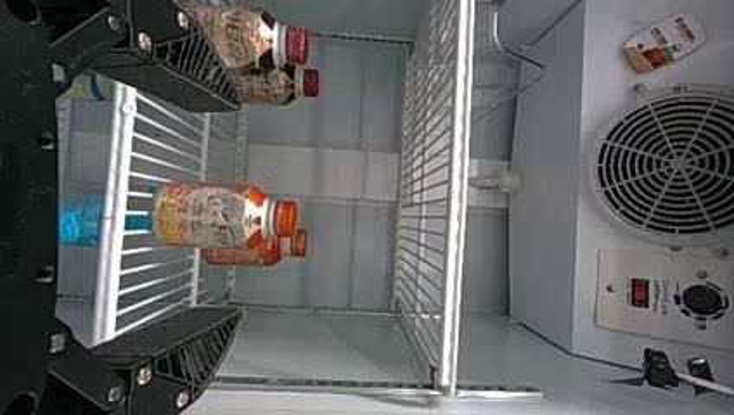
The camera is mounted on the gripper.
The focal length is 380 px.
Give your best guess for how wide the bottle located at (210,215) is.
60 mm
